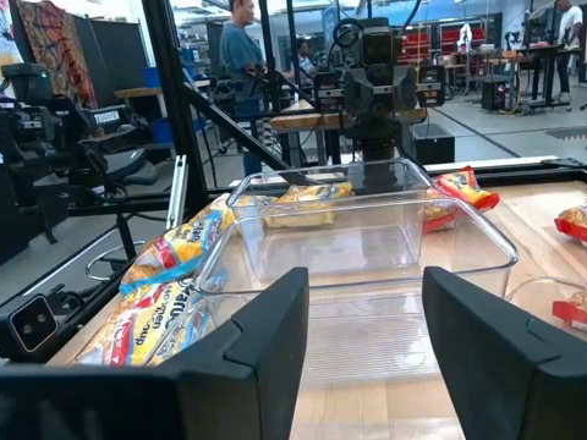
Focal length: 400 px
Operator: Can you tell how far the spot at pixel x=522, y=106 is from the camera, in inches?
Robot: 177.5 in.
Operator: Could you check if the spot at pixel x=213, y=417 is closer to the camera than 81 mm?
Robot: Yes.
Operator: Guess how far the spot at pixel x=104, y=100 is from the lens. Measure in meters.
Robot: 3.719 m.
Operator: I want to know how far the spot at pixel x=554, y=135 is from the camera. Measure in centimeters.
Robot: 351.2 cm.
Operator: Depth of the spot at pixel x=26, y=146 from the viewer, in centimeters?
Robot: 72.5 cm.
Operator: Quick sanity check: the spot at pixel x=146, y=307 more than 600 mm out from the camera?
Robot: No.
